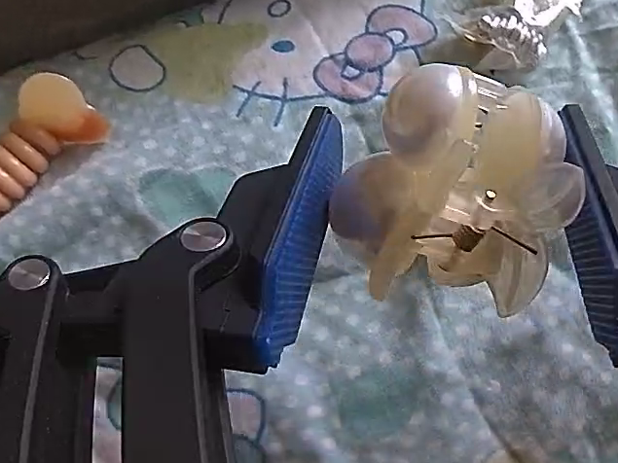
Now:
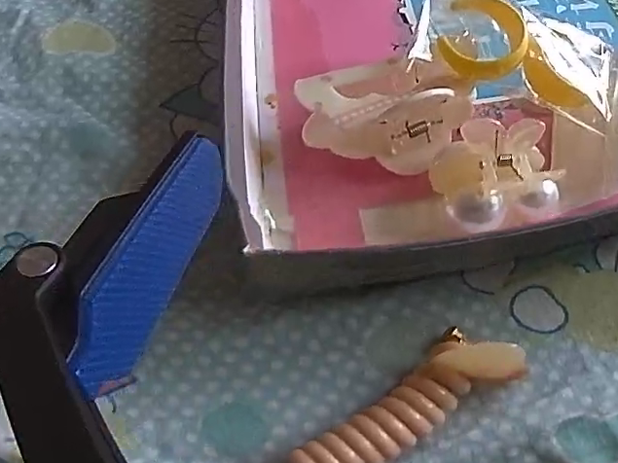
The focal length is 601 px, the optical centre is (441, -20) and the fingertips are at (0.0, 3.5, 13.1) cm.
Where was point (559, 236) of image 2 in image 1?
out of view
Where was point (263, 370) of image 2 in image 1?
out of view
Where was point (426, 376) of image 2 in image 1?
[12, 133]
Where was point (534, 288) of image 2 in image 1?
[133, 47]
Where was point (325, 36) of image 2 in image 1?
out of view
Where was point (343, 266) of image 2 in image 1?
out of view
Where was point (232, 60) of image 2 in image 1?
out of view
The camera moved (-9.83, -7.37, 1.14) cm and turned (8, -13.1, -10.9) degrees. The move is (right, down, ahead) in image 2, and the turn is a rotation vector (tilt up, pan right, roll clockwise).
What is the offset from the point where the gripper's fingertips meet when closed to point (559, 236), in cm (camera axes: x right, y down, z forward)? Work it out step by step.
In image 1: out of view, so can't triangulate
Depth by eye ≈ 18.4 cm
Right of the camera ≈ 3.9 cm
Down from the camera ≈ 8.5 cm
From the fingertips = (right, down, depth) - fingertips = (3.9, 8.5, 18.4) - (0.0, 3.5, 13.1) = (3.9, 5.0, 5.3) cm
Is that point where the fingertips would close? no
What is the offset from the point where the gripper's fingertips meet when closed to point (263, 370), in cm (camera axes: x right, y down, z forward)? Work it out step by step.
In image 1: out of view, so can't triangulate
Depth by eye ≈ 15.5 cm
Right of the camera ≈ -5.6 cm
Down from the camera ≈ 12.4 cm
From the fingertips = (right, down, depth) - fingertips = (-5.6, 12.4, 15.5) - (0.0, 3.5, 13.1) = (-5.6, 8.9, 2.4) cm
Is that point where the fingertips would close? no
